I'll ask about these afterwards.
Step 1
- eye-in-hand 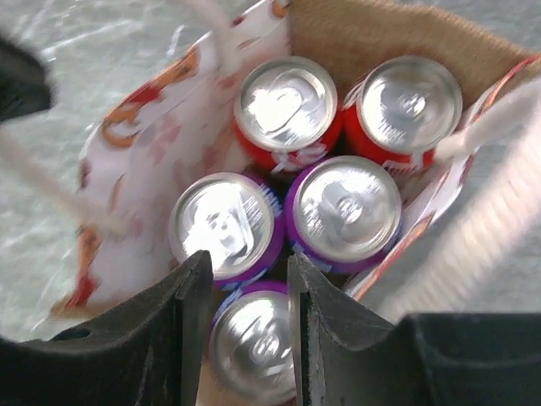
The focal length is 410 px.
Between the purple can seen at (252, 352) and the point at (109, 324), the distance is 13 cm.
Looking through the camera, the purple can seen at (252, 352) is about 20 cm away.
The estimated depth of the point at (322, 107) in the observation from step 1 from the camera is 22 cm.
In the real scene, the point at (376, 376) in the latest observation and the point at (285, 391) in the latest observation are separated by 17 cm, point to point.
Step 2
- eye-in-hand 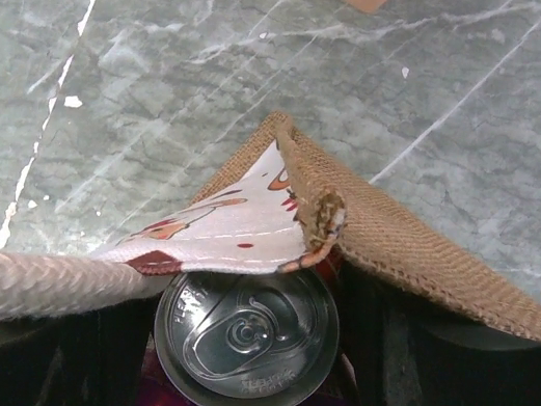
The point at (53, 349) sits 7 cm from the camera.
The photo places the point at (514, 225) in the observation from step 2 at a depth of 24 cm.
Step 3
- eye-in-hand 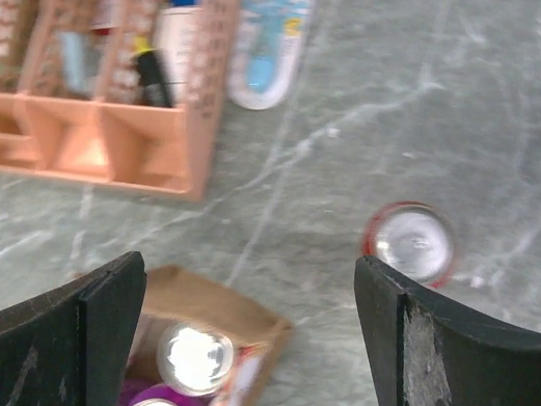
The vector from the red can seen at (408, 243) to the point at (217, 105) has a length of 26 cm.
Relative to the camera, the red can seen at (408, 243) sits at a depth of 27 cm.
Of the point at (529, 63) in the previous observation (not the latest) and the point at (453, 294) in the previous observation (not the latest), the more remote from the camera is the point at (529, 63) in the previous observation (not the latest).
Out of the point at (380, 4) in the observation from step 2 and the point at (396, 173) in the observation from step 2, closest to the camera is the point at (380, 4) in the observation from step 2.
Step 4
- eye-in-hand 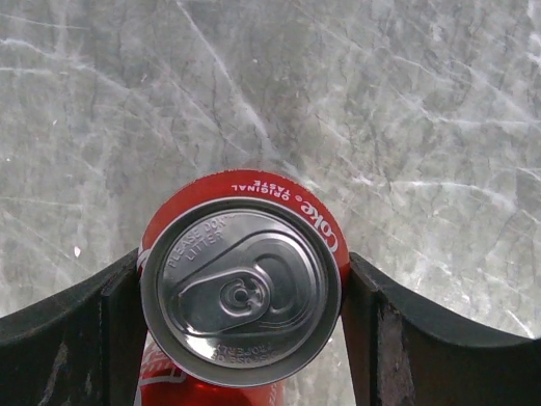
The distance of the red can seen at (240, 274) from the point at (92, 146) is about 16 cm.
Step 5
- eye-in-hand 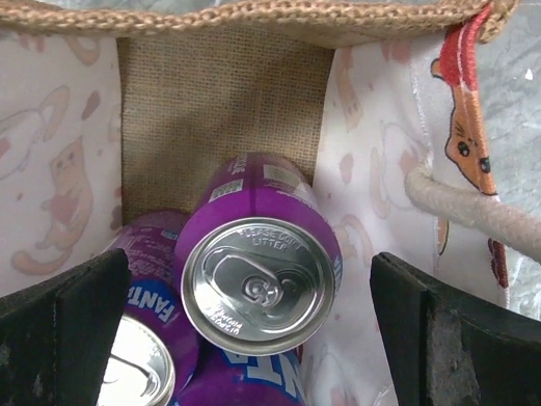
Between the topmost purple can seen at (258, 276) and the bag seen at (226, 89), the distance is 13 cm.
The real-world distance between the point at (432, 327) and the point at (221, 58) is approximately 18 cm.
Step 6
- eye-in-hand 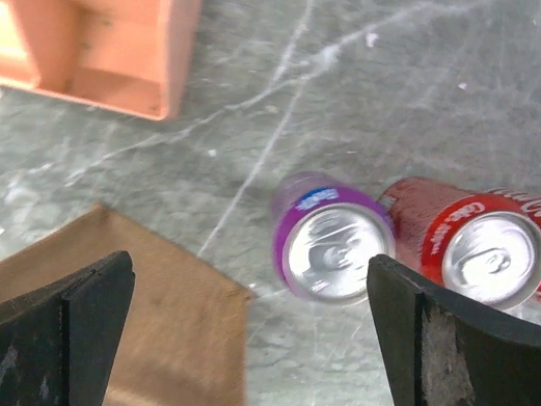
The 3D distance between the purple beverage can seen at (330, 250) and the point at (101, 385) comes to 12 cm.
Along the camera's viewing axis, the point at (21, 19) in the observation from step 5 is 9 cm out.
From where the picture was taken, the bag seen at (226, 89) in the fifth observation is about 23 cm away.
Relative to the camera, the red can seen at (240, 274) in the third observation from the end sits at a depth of 11 cm.
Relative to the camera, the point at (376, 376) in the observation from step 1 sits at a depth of 5 cm.
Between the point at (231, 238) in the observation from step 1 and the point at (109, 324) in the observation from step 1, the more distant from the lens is the point at (231, 238) in the observation from step 1.
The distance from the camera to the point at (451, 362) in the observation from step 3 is 7 cm.
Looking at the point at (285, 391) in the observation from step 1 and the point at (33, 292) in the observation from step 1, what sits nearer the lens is the point at (285, 391) in the observation from step 1.
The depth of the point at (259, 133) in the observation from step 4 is 22 cm.
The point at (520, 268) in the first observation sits 31 cm from the camera.
